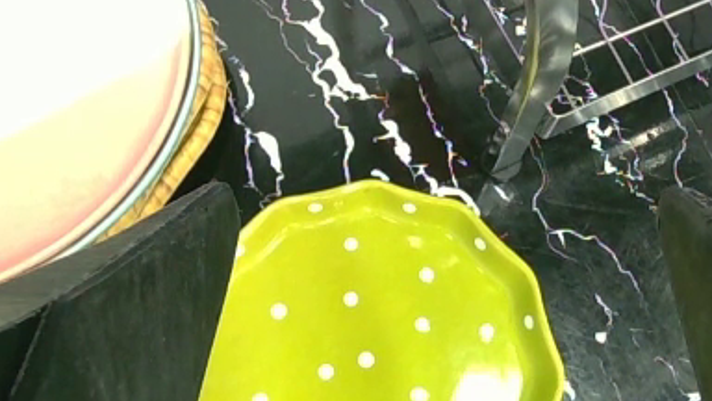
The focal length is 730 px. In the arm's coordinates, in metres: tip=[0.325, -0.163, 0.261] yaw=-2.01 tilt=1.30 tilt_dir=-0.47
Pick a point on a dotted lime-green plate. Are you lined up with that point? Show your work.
Dotted lime-green plate: at (382, 390)
Where the gripper would land if lowered vertically: (403, 349)
Gap right in the image ≈ -0.009 m
Gap up in the image ≈ -0.020 m
Image right, in the arm's axes = (cos(yaw), sin(yaw)) = (cos(-2.01), sin(-2.01)) = (-0.425, -0.905)
Image up, in the arm's axes = (-sin(yaw), cos(yaw)) = (0.905, -0.425)
Move = gap right × image right + gap up × image up = -0.009 × (-0.425, -0.905) + (-0.020) × (0.905, -0.425) = (-0.014, 0.017) m
Target = tip + move = (0.325, -0.163) + (-0.014, 0.017) = (0.311, -0.146) m
Length of the move = √((-0.014)² + 0.017²) = 0.022 m
Lined up (within 0.02 m)? 0.022 ≥ 0.02, so no
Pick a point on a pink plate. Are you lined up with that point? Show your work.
Pink plate: at (28, 10)
Where the gripper would land if lowered vertically: (403, 349)
Gap right in the image ≈ -0.181 m
Gap up in the image ≈ 0.135 m
Image right, in the arm's axes = (cos(yaw), sin(yaw)) = (cos(-2.01), sin(-2.01)) = (-0.425, -0.905)
Image up, in the arm's axes = (-sin(yaw), cos(yaw)) = (0.905, -0.425)
Move = gap right × image right + gap up × image up = -0.181 × (-0.425, -0.905) + 0.135 × (0.905, -0.425) = (0.199, 0.106) m
Target = tip + move = (0.325, -0.163) + (0.199, 0.106) = (0.524, -0.057) m
Length of the move = √(0.199² + 0.106²) = 0.225 m
Lined up (within 0.02 m)? 0.225 ≥ 0.02, so no
